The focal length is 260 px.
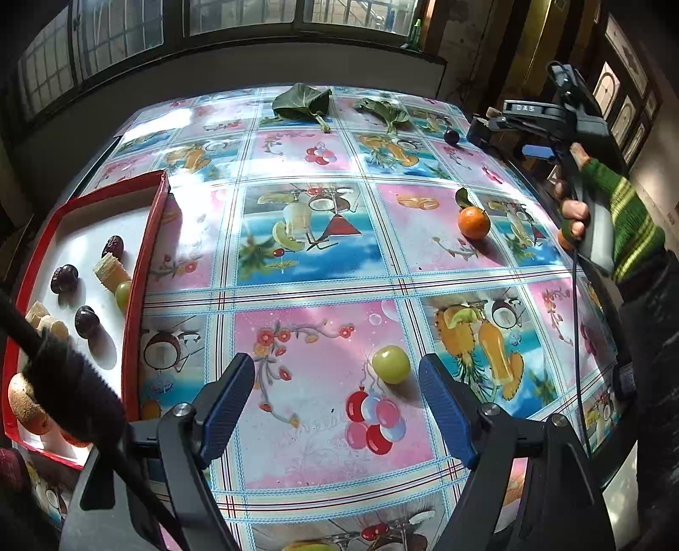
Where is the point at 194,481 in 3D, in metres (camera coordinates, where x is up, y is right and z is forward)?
(-0.047, -0.035, 0.043)

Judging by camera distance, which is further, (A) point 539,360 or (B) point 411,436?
(A) point 539,360

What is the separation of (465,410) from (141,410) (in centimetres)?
19.7

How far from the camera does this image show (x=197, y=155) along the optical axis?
297mm

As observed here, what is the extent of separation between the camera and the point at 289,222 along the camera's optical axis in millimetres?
238

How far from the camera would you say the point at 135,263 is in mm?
192

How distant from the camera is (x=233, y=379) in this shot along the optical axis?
0.091 m

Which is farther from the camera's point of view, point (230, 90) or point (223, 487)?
point (230, 90)

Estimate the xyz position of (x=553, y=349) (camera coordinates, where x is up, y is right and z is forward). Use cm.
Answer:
(-6.4, 22.1, 19.4)

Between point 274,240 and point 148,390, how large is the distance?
164 mm

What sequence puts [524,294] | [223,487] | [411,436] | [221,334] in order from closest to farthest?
[223,487] < [411,436] < [221,334] < [524,294]

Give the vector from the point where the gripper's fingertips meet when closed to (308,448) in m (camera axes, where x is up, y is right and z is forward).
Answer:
(-0.066, -0.017, 0.009)

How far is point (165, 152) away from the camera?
30.2 cm

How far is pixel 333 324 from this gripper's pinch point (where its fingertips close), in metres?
0.059

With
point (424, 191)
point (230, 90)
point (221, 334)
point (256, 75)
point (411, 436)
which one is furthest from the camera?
point (256, 75)

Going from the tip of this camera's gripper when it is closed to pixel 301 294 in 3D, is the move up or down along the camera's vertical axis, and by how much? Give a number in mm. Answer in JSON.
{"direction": "up", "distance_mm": 29}

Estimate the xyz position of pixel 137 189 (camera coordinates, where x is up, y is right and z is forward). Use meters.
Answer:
(0.116, -0.238, 0.230)

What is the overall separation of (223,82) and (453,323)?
134.2 cm

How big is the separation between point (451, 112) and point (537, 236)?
40.0 centimetres

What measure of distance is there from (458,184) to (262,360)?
329 mm

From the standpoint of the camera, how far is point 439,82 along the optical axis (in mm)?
1045

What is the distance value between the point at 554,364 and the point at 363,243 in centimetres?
23.1

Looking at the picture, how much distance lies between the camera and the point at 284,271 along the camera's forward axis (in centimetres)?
20.9

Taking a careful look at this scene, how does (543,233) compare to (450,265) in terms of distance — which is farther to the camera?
(543,233)

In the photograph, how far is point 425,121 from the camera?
0.445 metres

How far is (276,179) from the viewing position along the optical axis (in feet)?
0.894

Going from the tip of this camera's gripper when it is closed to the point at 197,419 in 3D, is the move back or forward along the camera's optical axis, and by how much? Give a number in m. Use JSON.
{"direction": "back", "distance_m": 0.064}
